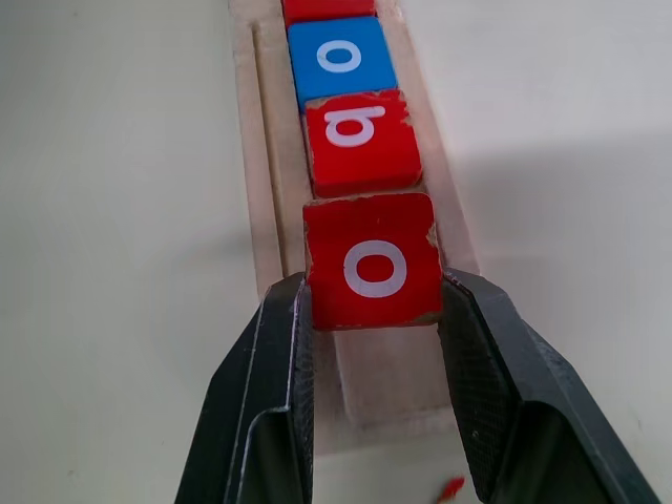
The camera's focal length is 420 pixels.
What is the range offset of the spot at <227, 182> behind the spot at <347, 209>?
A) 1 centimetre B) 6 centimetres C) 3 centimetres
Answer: C
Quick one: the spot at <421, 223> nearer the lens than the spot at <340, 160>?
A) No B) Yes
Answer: B
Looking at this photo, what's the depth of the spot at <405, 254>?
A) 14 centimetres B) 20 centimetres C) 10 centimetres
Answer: C
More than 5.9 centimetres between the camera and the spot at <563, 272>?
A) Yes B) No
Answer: A
